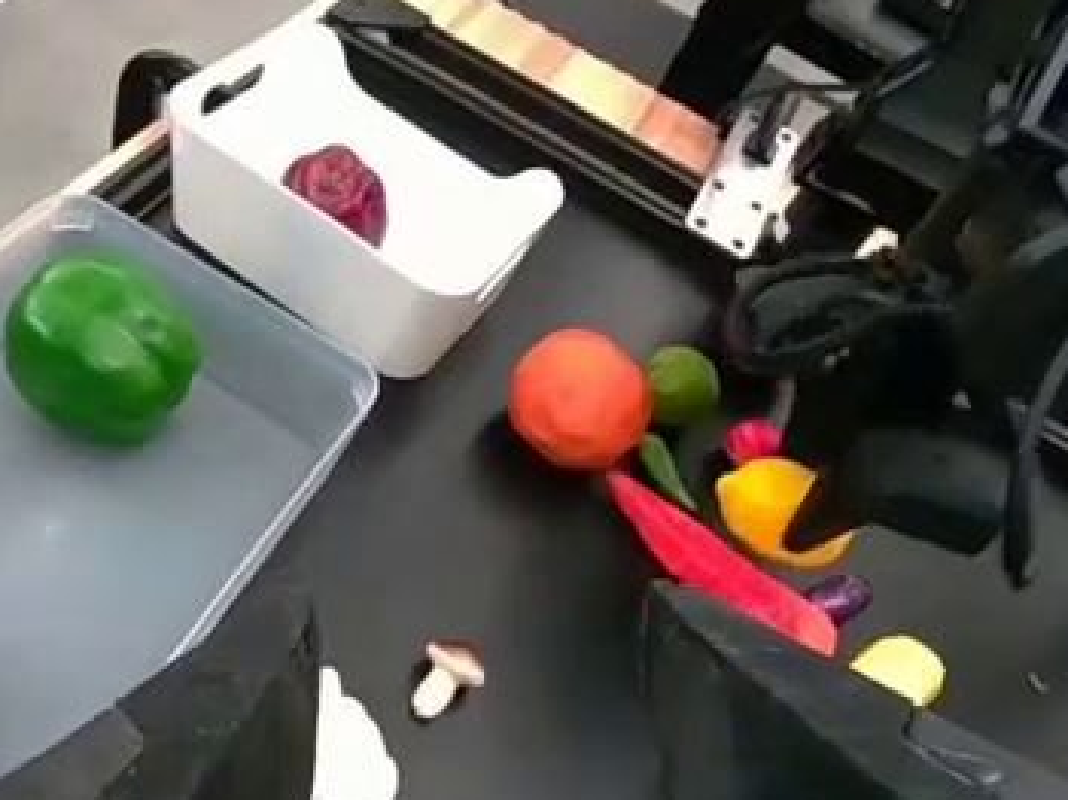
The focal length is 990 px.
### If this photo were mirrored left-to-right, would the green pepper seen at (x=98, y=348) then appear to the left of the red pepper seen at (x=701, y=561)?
No

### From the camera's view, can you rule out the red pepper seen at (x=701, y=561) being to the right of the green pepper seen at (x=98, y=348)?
No

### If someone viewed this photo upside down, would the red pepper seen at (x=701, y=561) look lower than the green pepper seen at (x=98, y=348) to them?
No

